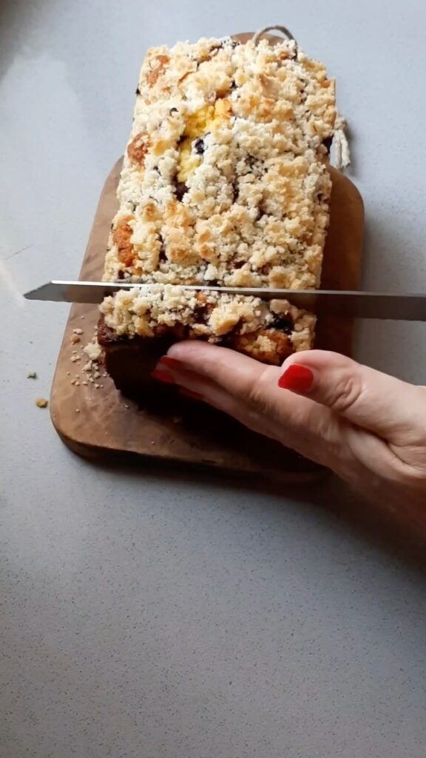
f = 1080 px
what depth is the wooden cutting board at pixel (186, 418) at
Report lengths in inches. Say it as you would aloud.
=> twenty-five inches
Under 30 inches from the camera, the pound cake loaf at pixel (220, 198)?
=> yes
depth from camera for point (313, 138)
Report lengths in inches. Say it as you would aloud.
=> twenty-four inches
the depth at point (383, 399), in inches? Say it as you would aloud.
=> twenty-one inches
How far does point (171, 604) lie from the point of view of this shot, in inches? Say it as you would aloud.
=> twenty-four inches
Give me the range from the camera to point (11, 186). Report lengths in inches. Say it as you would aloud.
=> twenty-nine inches
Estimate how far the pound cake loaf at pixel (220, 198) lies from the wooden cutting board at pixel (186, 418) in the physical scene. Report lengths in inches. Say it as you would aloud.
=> five inches
